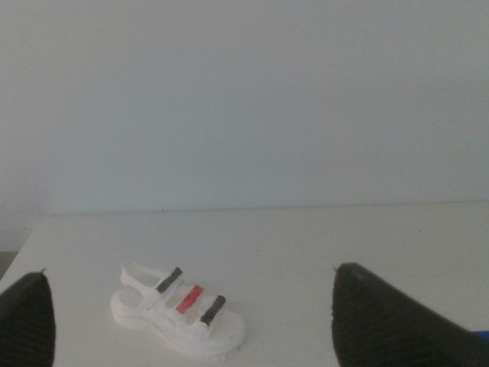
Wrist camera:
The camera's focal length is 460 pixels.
the shoe seen at x=177, y=310 side-to-side offset relative to the gripper	4 millimetres left.
the shoe seen at x=177, y=310 forward offset from the fingertips along the tool axis	219 millimetres.
fingers-to-shoe seen at x=177, y=310 vertical offset, gripper frame	170 millimetres down.
